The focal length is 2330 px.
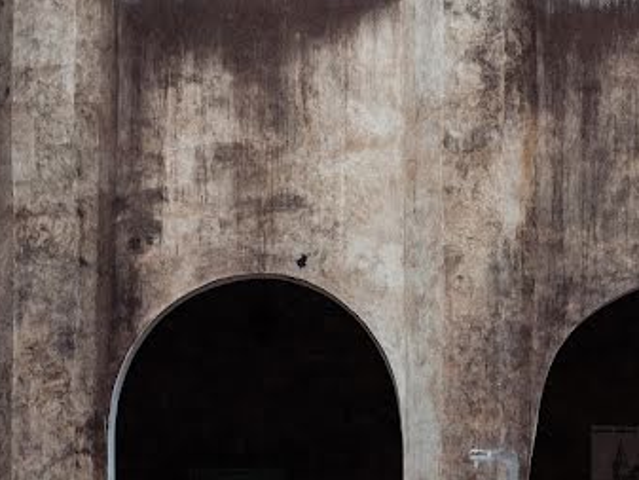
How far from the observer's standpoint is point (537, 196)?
1436cm

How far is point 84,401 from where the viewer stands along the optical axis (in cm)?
1425

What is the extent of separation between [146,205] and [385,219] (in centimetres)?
147

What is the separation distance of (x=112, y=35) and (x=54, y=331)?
1.85 m

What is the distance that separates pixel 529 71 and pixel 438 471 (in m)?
2.52

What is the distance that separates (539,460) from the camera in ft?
58.4

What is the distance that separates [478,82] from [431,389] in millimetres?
1896

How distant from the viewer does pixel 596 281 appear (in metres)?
14.4

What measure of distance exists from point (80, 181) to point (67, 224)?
0.28 m

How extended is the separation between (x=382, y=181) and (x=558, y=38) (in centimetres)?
141

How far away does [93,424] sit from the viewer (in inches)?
562

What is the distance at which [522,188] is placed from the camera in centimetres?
1428

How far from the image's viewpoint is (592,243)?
566 inches

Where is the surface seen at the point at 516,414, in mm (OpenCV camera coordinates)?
(1200, 1062, 14188)

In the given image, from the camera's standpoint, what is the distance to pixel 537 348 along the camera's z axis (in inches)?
566

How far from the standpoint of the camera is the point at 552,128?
1436cm

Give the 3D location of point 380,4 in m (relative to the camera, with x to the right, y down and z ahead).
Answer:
(0.37, -1.46, 14.41)

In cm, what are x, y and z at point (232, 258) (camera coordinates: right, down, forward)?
(-54, 12, 1444)
